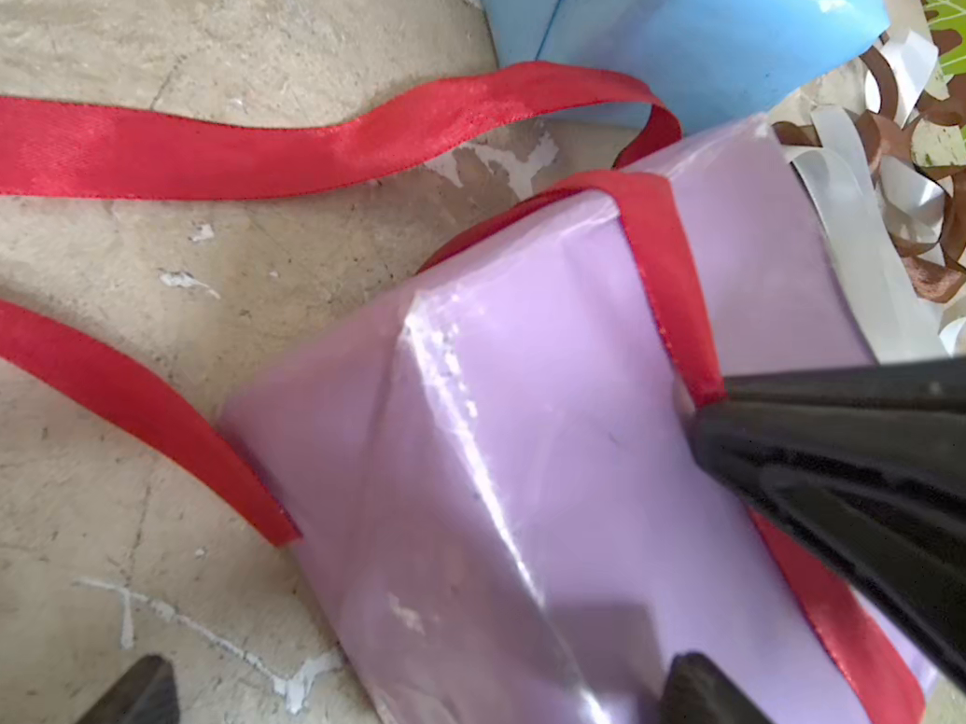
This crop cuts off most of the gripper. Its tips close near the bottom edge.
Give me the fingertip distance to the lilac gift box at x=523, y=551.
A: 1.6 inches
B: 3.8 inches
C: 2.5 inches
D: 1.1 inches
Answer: D: 1.1 inches
